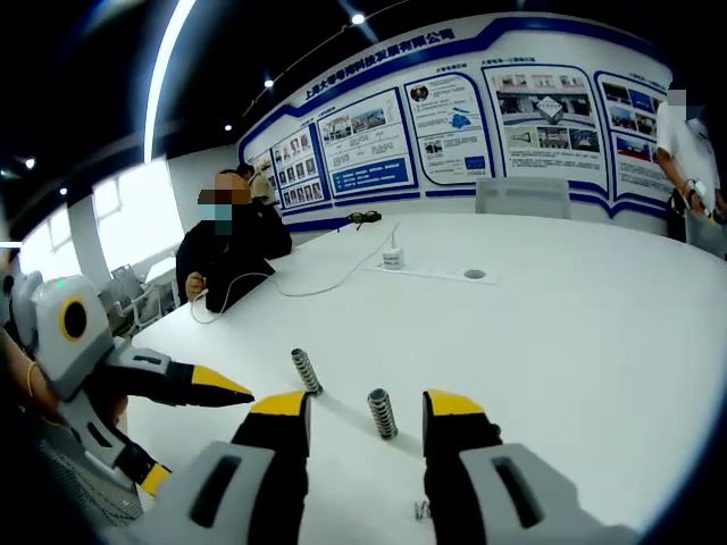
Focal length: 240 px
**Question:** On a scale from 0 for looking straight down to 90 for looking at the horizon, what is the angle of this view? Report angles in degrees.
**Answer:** about 69 deg

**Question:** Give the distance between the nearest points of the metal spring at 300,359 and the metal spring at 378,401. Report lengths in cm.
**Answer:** about 8 cm

